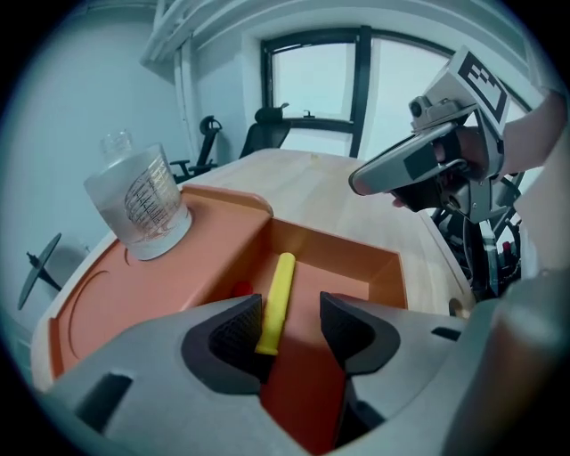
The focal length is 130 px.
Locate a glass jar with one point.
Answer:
(141, 200)

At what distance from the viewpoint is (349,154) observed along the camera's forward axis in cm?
99.0

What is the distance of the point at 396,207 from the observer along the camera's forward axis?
254 mm

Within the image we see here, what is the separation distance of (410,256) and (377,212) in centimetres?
11.0

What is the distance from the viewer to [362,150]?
971mm

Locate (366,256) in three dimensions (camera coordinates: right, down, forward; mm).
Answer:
(71, 26, 112)

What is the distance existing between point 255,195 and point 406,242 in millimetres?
236

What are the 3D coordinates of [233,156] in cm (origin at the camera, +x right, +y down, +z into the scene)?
(-58.0, -76.3, 127.5)

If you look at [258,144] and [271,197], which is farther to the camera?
[258,144]

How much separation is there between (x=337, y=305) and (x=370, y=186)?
0.330ft

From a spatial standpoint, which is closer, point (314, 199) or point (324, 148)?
point (314, 199)

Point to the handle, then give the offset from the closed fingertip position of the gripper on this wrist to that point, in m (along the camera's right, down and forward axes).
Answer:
(280,294), offset (-0.016, 0.011, 0.013)

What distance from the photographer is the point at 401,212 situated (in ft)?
0.795

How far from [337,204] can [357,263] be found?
6.45 inches

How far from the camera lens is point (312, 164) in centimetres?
46.8

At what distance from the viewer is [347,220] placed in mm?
221

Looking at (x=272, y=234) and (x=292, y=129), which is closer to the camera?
(x=272, y=234)

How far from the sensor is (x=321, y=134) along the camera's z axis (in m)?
1.056

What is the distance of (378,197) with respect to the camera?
28.9 cm
